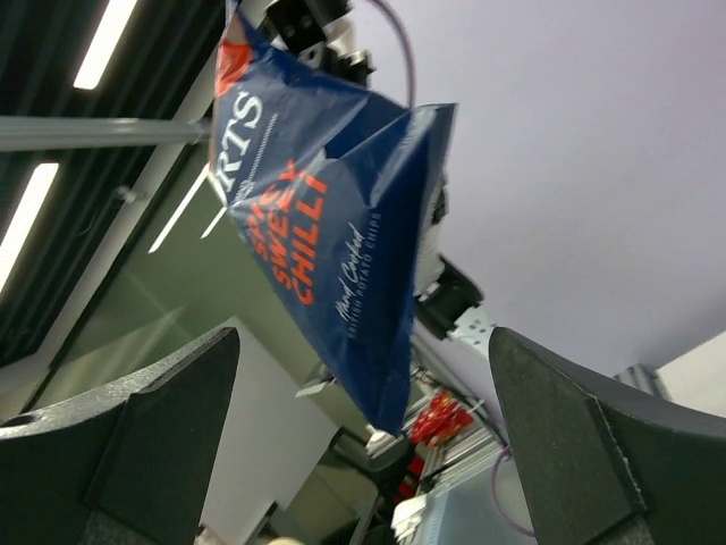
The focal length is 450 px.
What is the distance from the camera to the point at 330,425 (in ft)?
10.436

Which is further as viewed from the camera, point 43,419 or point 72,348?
point 72,348

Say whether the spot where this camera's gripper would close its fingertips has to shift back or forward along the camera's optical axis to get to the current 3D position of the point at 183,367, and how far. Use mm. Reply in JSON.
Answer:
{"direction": "back", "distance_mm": 42}

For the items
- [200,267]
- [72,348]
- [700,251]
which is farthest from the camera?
[72,348]

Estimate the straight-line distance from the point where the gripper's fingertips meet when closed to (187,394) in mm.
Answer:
60

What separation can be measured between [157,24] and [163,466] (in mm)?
2634

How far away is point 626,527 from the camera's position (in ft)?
0.238

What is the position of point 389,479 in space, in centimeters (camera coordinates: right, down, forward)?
(10.1, 91.9, 201.2)

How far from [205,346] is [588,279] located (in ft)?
2.637

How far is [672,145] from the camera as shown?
689mm

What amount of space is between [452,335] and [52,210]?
9.248ft

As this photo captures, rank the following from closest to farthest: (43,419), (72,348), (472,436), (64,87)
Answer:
(43,419) < (472,436) < (64,87) < (72,348)

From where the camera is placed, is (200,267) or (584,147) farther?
(200,267)

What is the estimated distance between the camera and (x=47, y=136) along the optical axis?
586 mm

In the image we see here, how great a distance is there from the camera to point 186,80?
261.7 centimetres

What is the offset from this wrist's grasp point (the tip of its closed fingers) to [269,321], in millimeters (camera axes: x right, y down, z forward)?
(-658, 279, 2843)

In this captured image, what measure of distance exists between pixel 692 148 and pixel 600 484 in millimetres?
796

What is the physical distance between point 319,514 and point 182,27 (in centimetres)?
298.1

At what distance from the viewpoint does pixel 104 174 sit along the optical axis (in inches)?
106.30

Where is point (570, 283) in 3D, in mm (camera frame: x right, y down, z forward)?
(369, 11, 807)

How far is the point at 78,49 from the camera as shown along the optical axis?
74.47 inches

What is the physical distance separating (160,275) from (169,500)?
340.9 cm

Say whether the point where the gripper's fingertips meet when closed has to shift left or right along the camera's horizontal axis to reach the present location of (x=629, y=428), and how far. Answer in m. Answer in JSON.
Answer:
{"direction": "right", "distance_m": 0.044}

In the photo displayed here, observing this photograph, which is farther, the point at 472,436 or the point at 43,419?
the point at 472,436

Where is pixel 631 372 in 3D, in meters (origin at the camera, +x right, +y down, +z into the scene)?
(0.482, 0.174, 0.803)

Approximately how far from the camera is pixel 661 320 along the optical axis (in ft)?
2.534

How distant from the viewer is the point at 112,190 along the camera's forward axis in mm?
2867
